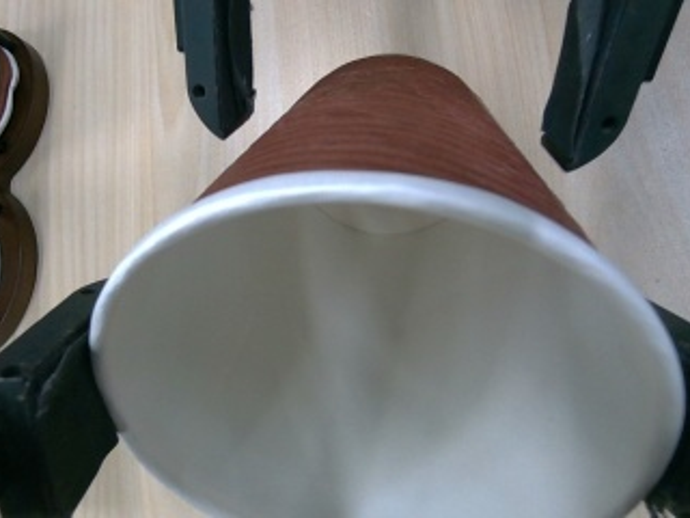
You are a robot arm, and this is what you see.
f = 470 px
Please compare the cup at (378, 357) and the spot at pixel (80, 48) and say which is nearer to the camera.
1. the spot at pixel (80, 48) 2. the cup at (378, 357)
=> 2.
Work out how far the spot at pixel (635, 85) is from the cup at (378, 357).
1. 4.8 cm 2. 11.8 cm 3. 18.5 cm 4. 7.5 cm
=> 4.
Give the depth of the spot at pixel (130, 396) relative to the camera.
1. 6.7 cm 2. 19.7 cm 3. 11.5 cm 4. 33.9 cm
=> 1.
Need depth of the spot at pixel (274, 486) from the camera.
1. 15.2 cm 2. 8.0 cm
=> 2.
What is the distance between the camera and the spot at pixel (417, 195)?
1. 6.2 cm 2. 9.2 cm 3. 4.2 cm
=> 3.
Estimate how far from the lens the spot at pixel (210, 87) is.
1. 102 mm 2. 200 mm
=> 1.
